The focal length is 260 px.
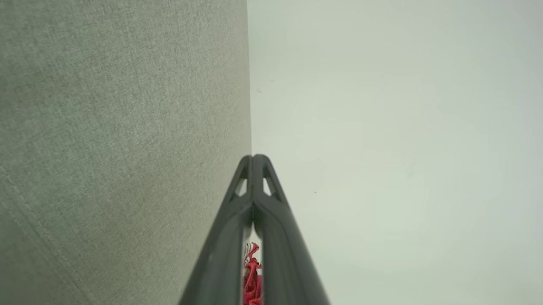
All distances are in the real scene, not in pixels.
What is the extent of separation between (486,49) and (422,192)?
0.299 metres

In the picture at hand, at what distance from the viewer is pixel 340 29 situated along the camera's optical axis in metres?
0.457

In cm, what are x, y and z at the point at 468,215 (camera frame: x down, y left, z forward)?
(13.8, -43.0, 59.8)

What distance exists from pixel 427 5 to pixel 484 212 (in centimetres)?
45.5

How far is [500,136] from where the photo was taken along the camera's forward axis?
0.509m

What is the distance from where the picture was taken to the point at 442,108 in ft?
1.626

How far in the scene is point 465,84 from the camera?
473mm

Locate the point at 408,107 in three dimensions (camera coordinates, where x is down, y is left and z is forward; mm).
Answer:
(-86, -257, 502)

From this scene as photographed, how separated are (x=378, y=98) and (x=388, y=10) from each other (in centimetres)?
15.4

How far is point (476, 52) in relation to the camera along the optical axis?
0.447m

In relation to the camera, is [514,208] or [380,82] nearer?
[380,82]

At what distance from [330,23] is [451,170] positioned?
386 millimetres

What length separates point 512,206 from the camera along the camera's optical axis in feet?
1.902

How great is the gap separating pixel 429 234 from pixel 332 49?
1.590 feet

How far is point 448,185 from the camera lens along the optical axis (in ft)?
1.881

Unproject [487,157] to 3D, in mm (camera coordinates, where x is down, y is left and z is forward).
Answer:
(10, -424, 534)

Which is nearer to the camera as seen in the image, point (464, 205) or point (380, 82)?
point (380, 82)

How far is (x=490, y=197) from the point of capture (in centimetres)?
57.3

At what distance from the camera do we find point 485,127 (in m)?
0.504

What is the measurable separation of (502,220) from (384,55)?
1.520ft

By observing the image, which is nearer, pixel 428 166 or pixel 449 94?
pixel 449 94
